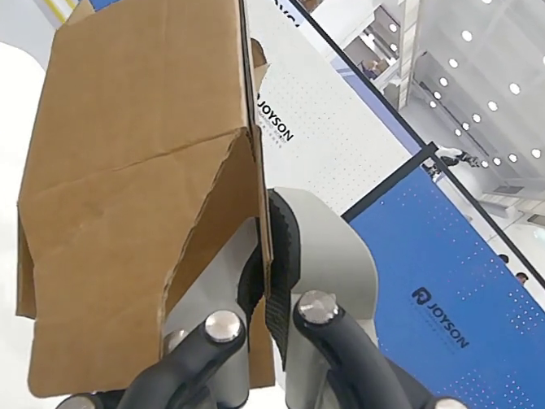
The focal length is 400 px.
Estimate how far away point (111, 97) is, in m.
0.117
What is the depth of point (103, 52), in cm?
12.7
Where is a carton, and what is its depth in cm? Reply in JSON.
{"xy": [138, 134], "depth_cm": 10.8}
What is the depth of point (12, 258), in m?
0.386
